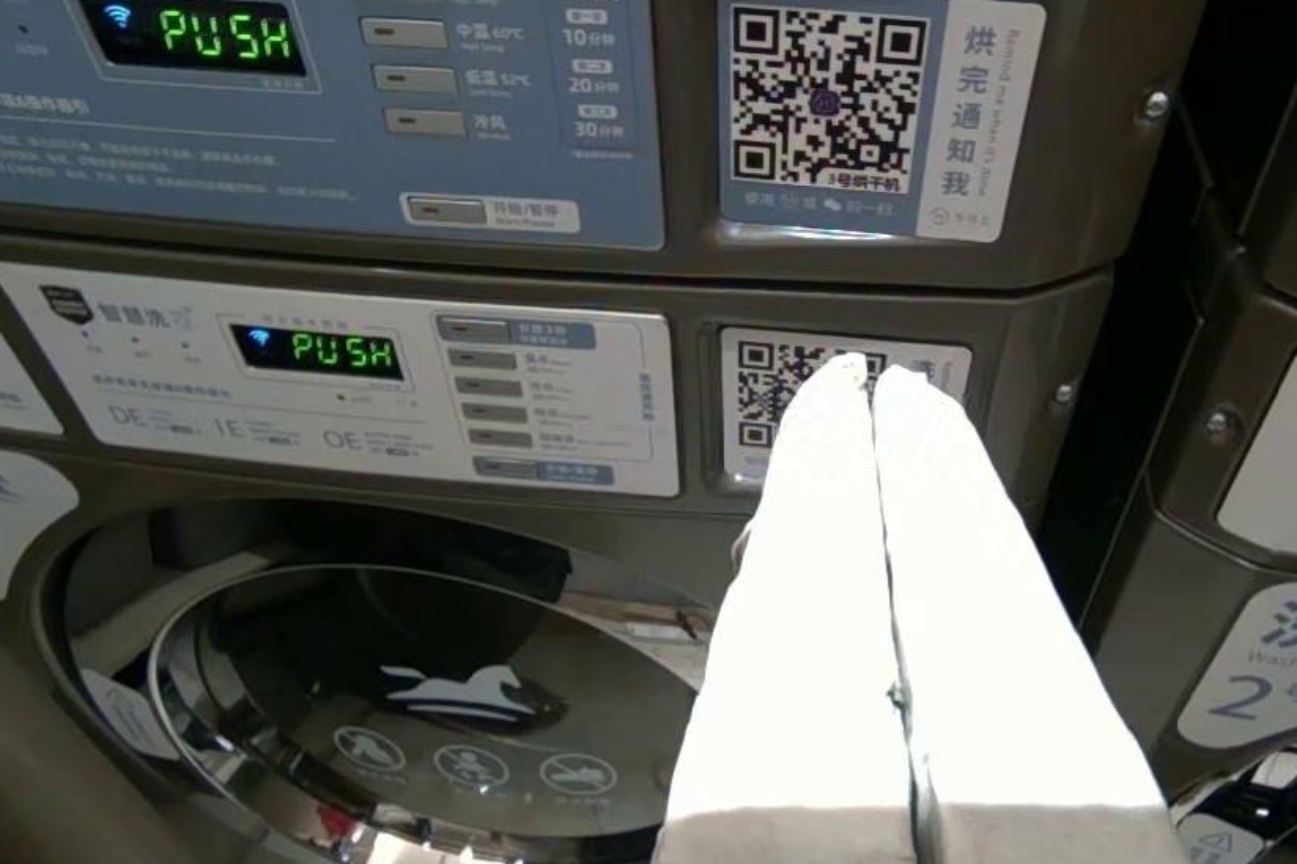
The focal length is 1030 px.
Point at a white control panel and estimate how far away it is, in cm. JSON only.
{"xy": [351, 376], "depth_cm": 44.7}
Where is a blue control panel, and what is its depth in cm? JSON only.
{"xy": [224, 81], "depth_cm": 34.8}
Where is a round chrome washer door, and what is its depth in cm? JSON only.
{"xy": [428, 707], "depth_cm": 70.1}
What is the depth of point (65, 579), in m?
0.647
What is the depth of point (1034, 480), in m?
0.500
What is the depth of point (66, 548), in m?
0.605
